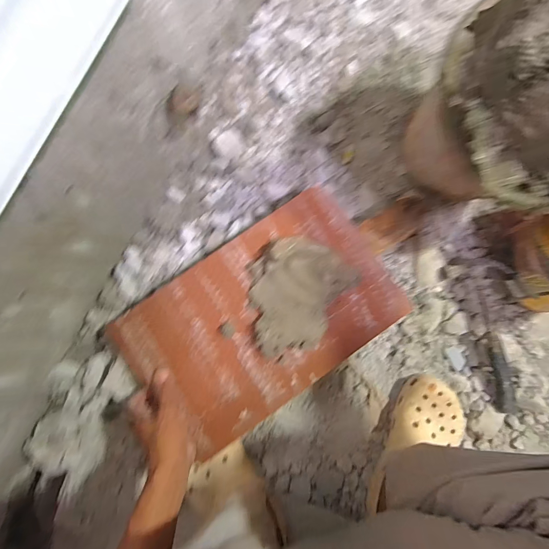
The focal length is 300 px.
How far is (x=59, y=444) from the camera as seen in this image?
1.668ft

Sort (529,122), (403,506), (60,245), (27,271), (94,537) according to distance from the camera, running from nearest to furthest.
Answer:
(529,122) < (27,271) < (60,245) < (403,506) < (94,537)

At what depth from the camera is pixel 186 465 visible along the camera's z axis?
0.400 meters

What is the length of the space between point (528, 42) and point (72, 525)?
83.8 centimetres

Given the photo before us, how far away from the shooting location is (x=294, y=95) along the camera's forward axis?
1.853 ft

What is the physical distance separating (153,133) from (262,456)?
541 mm

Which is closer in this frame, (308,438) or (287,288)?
(287,288)

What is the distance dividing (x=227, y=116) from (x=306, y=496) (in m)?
0.674

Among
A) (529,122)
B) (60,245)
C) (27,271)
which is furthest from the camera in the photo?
(60,245)

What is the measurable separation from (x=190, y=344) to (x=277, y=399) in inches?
6.12

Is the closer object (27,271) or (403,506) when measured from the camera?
(27,271)

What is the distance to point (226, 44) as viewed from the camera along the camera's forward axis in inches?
20.71

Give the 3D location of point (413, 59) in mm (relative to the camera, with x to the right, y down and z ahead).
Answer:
(251, -389, 551)

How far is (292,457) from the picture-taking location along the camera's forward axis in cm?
51.2

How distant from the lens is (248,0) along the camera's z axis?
527 millimetres

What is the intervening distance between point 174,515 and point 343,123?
64.2 cm

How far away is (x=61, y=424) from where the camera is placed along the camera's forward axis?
508 millimetres

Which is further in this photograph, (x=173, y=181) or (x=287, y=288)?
(x=173, y=181)

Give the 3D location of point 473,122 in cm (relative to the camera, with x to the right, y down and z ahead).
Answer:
(23.2, -17.7, 35.5)

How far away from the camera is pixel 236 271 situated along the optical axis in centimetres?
47.5

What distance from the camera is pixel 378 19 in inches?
22.78

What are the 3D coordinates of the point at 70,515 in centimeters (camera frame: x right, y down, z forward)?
(-34.1, 40.4, 51.0)

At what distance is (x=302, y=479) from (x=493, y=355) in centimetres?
39.5
